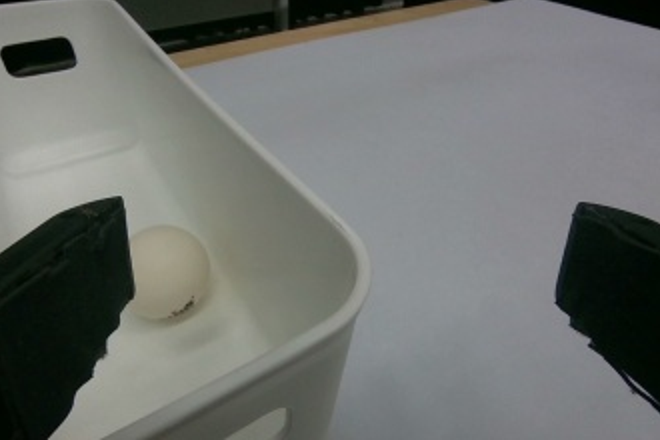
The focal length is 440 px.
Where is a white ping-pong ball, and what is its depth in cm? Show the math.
Position in the image: (171, 259)
Endpoints: (170, 227), (170, 317)
Size in pixels = 317 - 227 = 90 px
Real size: about 3.9 cm
Depth = focal length * real size / size in pixels = 440 * 3.9 / 90 = 19.1 cm
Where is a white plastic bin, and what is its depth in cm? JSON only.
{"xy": [23, 145], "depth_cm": 28.5}
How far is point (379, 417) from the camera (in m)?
0.165
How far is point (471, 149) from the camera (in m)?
0.315
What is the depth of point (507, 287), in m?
0.215
